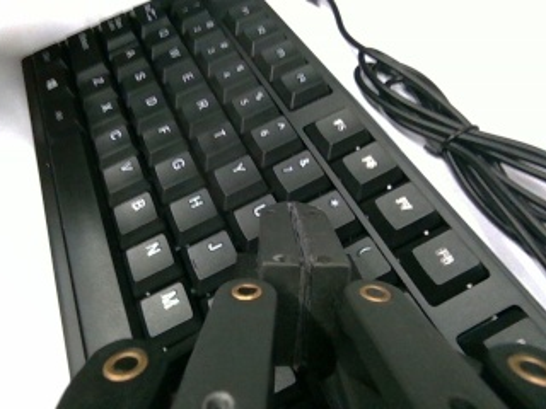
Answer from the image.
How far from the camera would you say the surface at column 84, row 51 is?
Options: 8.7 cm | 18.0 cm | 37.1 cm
18.0 cm

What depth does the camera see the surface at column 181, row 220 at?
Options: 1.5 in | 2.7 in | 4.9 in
4.9 in

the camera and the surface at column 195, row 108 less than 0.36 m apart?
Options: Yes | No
Yes

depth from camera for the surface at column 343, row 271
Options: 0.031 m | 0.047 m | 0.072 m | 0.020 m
0.072 m

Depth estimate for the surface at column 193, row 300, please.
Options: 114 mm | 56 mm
114 mm

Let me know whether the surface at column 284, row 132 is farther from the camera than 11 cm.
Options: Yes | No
Yes

